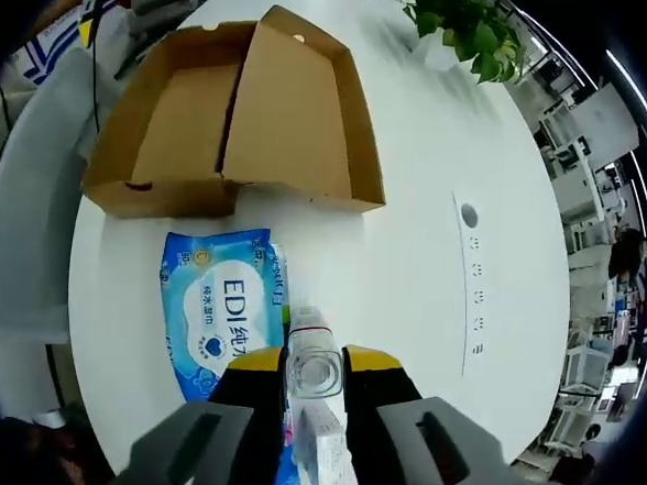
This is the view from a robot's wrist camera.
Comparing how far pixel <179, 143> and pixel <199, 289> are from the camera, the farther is pixel <179, 143>.
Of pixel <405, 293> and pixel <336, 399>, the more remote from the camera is pixel <405, 293>.
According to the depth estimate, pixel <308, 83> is 0.250m from the camera.
